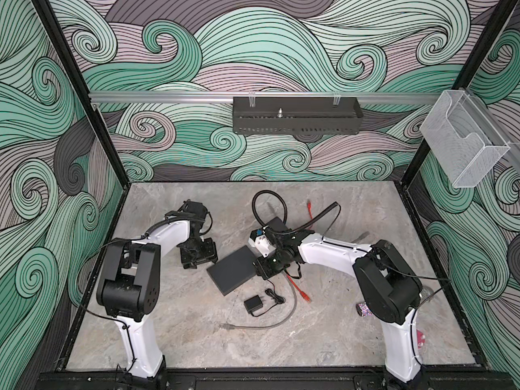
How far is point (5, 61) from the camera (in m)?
0.68
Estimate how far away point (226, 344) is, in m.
0.83
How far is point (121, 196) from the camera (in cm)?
127.1
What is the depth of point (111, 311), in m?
0.53
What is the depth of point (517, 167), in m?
0.72
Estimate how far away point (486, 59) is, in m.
0.87
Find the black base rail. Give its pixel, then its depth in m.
(185, 388), 0.747 m
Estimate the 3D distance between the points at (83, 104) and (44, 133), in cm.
22.8
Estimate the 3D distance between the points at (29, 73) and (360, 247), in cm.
90.9
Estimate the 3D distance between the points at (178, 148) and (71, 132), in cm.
37.1
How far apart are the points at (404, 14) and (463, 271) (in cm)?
80.1
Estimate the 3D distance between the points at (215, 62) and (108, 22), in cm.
31.1
